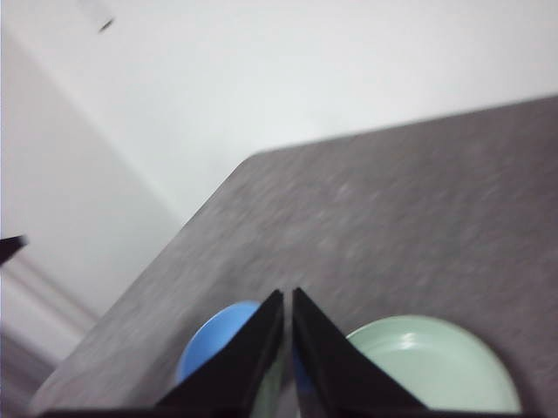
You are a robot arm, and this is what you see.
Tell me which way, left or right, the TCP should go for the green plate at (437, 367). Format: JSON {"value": "right"}
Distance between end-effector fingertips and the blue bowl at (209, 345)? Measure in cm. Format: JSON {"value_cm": 44.6}
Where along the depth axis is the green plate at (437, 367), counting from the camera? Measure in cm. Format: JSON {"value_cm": 38.4}
